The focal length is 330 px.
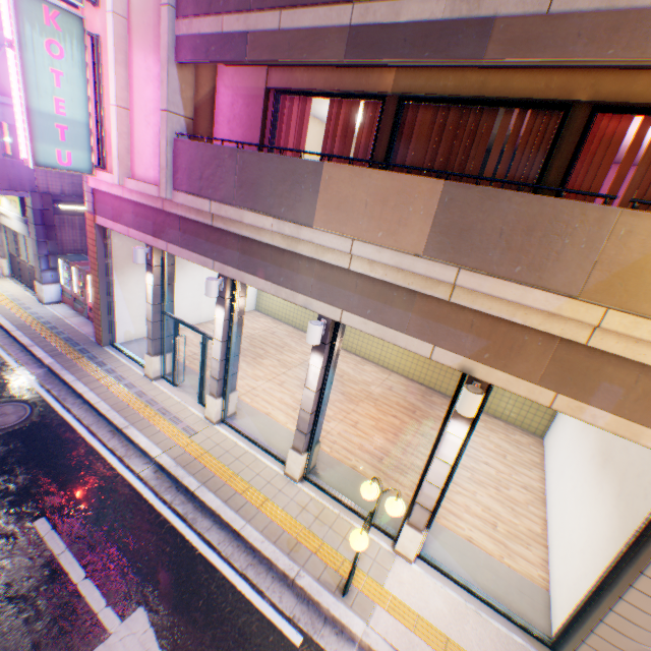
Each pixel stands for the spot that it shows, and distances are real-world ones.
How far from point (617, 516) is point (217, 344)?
8474 mm

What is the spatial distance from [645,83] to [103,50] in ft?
35.9

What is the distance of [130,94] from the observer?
780cm

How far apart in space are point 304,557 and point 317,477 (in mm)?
1959

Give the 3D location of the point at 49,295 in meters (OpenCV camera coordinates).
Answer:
(-11.41, -1.24, 13.45)

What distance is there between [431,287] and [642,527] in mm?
4421

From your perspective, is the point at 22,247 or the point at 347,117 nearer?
the point at 347,117

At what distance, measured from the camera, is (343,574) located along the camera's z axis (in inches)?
239

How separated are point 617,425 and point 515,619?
4.32m

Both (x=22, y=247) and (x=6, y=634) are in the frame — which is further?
(x=22, y=247)

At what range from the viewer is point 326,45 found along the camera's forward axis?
16.3 ft

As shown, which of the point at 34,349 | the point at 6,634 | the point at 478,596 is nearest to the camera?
the point at 6,634

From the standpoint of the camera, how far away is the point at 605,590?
16.3ft

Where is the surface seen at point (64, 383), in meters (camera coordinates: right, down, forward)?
(-7.72, 1.73, 9.62)

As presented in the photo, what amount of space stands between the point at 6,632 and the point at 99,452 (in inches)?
136

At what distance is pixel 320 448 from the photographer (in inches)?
354

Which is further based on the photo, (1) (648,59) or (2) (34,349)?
(2) (34,349)

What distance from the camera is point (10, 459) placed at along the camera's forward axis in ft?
23.4

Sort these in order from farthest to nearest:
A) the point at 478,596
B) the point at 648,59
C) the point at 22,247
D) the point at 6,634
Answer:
the point at 22,247, the point at 478,596, the point at 6,634, the point at 648,59

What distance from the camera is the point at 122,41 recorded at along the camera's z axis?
289 inches

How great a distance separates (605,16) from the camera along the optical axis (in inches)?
133

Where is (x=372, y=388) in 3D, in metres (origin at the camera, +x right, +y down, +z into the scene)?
(1.82, 2.40, 12.49)

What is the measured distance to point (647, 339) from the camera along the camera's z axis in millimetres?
3768
